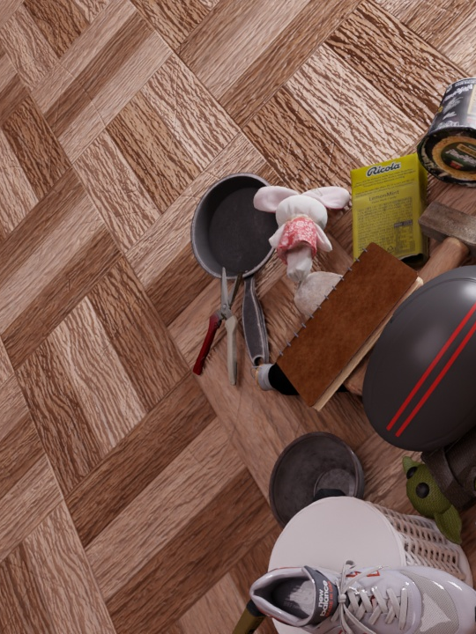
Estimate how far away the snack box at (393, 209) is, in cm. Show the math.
Opposite edges: (413, 152), (413, 266)
Real span ≈ 17.5 cm
Span in pixels = 266 - 152 = 114 px
Focal length ≈ 810 px
Distance = focal length * real span / span in pixels = 810 * 17.5 / 114 = 124.3 cm
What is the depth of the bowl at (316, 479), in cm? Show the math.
Opposite edges: (268, 499), (362, 465)
Real span ≈ 13.8 cm
Span in pixels = sqrt((362 - 268)^2 + (499 - 465)^2) = 100 px
Distance = focal length * real span / span in pixels = 810 * 13.8 / 100 = 111.8 cm
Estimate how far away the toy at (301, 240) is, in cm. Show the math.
Opposite edges: (298, 192), (298, 284)
Real span ≈ 14.5 cm
Span in pixels = 284 - 192 = 92 px
Distance = focal length * real span / span in pixels = 810 * 14.5 / 92 = 127.7 cm
